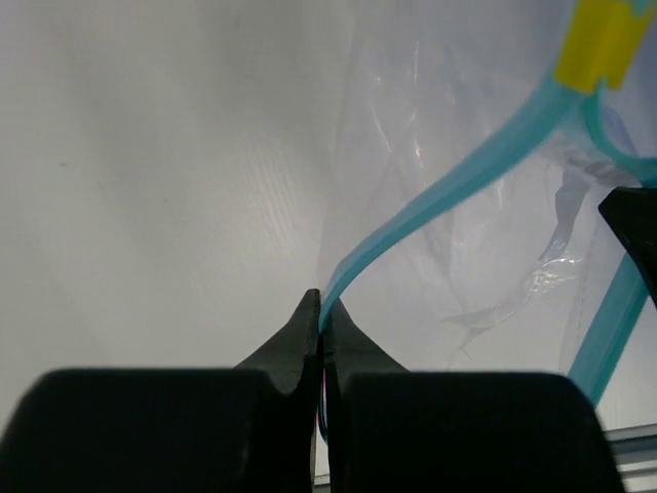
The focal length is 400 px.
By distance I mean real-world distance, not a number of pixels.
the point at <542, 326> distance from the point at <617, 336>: 62 mm
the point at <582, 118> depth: 257 mm
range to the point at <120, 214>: 297 mm
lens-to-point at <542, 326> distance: 317 mm
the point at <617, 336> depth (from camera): 318 mm
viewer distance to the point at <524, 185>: 276 mm
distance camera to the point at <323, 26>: 245 mm
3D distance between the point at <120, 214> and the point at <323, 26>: 196 mm
